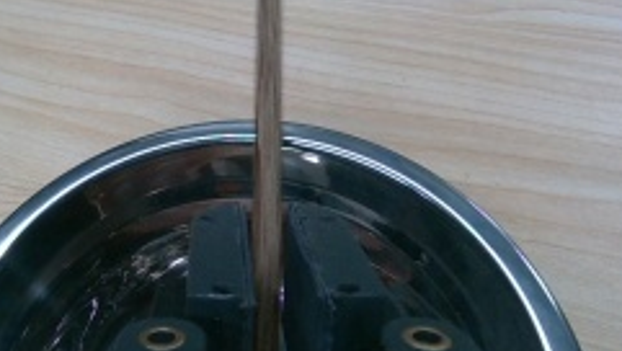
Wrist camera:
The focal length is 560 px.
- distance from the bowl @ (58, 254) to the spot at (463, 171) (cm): 13.6
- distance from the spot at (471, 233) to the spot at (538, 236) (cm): 7.1
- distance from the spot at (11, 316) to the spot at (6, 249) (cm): 1.6
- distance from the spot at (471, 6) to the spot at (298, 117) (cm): 9.6
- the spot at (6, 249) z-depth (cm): 12.3
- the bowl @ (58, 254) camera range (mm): 133
